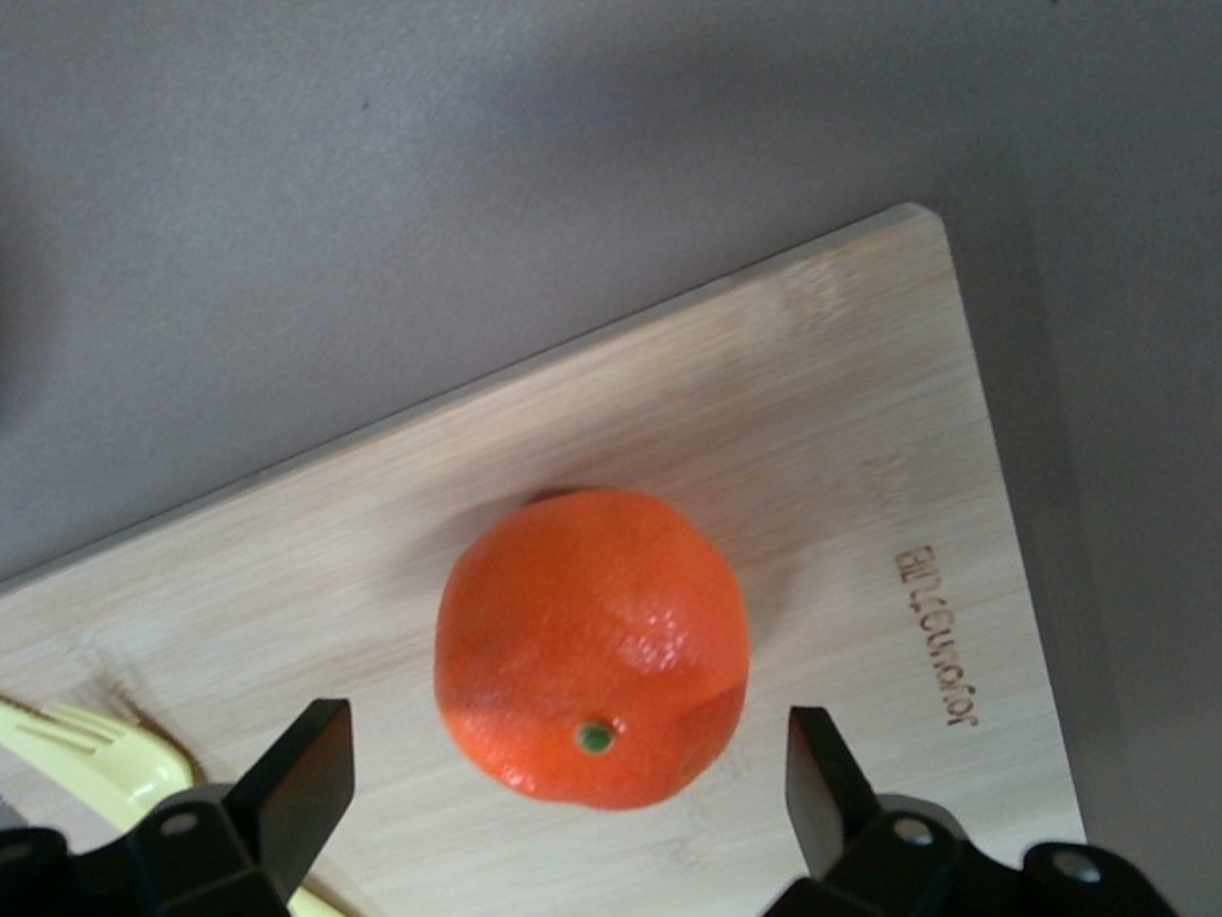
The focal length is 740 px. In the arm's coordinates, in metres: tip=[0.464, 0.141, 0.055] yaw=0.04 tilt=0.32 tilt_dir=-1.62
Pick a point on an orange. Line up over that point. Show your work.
Orange: pixel (594, 642)
Where the gripper would land: (570, 746)
Gap right in the image ≈ 0.006 m
Gap up in the image ≈ 0.033 m
Image right, in the arm's axes = (cos(yaw), sin(yaw)) = (cos(0.04), sin(0.04)) = (0.999, 0.040)
Image up, in the arm's axes = (-sin(yaw), cos(yaw)) = (-0.040, 0.999)
Move = gap right × image right + gap up × image up = 0.006 × (0.999, 0.040) + 0.033 × (-0.040, 0.999) = (0.005, 0.033) m
New position = tip + move = (0.464, 0.141) + (0.005, 0.033) = (0.469, 0.174) m
Distance to move = √(0.005² + 0.033²) = 0.033 m
Lined up before moving (within 0.02 m)? 0.033 ≥ 0.02, so no
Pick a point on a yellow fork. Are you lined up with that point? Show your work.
Yellow fork: pixel (77, 751)
Where the gripper would land: (570, 746)
Gap right in the image ≈ -0.161 m
Gap up in the image ≈ -0.048 m
Image right, in the arm's axes = (cos(yaw), sin(yaw)) = (cos(0.04), sin(0.04)) = (0.999, 0.040)
Image up, in the arm's axes = (-sin(yaw), cos(yaw)) = (-0.040, 0.999)
Move = gap right × image right + gap up × image up = -0.161 × (0.999, 0.040) + (-0.048) × (-0.040, 0.999) = (-0.159, -0.054) m
New position = tip + move = (0.464, 0.141) + (-0.159, -0.054) = (0.305, 0.087) m
Distance to move = √((-0.159)² + (-0.054)²) = 0.168 m
Lined up (within 0.02 m)? 0.168 ≥ 0.02, so no
